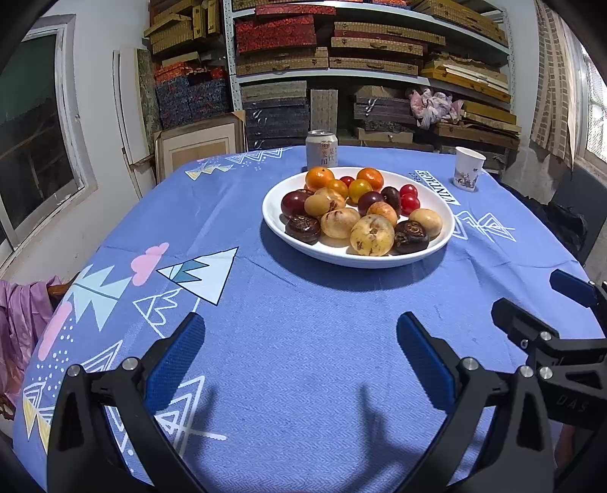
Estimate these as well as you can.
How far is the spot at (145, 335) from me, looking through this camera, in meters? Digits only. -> 0.18
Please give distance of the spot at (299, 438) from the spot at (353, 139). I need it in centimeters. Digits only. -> 147
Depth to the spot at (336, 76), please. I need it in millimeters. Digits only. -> 1117
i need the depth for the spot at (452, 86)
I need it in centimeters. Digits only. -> 94
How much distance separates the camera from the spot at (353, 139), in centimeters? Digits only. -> 130
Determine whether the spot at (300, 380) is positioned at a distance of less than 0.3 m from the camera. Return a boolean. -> true
